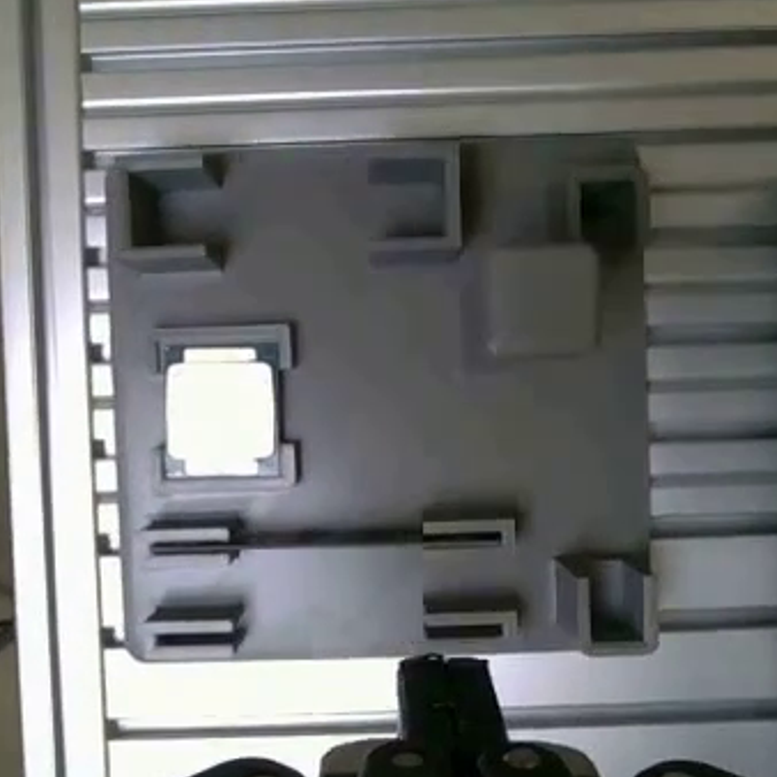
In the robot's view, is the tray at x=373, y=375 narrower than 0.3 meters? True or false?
True

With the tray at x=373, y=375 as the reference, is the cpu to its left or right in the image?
Left

